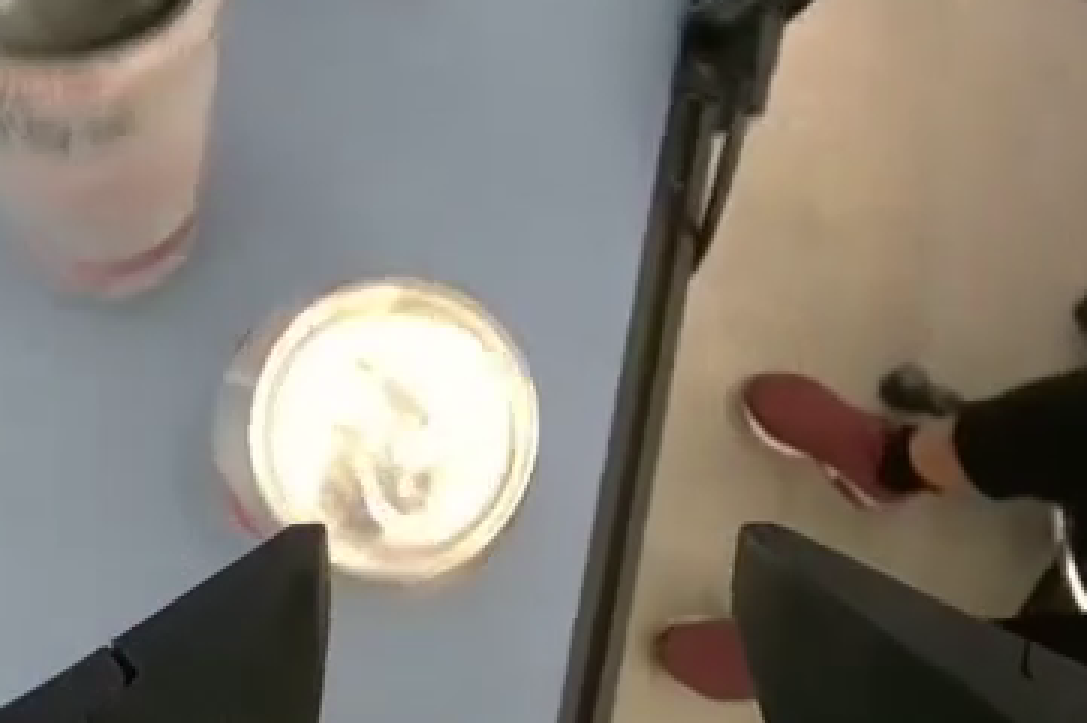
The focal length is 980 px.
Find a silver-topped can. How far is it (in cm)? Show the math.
Pixel: (383, 426)
Opposite edges: (237, 353), (525, 492)
Size in the image = √((525 - 237)² + (492 - 353)²) = 320 px
Actual size ≈ 6.2 cm
Depth = focal length × actual size / size in the image = 980 × 6.2 / 320 = 19.0 cm
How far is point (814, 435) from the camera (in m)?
1.257
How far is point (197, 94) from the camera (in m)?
0.176
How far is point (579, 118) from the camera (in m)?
0.340
